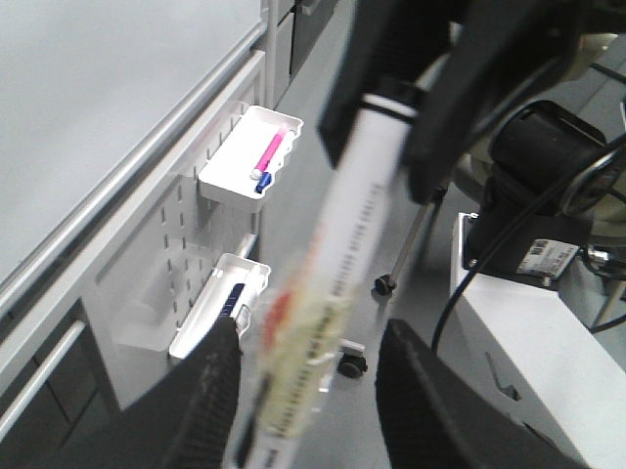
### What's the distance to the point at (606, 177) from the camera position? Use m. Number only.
0.380

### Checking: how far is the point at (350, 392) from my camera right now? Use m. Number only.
1.187

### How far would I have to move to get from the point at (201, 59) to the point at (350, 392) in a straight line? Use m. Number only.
0.930

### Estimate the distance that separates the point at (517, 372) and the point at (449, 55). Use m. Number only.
0.418

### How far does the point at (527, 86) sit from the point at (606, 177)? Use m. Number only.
0.316

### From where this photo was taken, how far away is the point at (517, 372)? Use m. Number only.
0.449

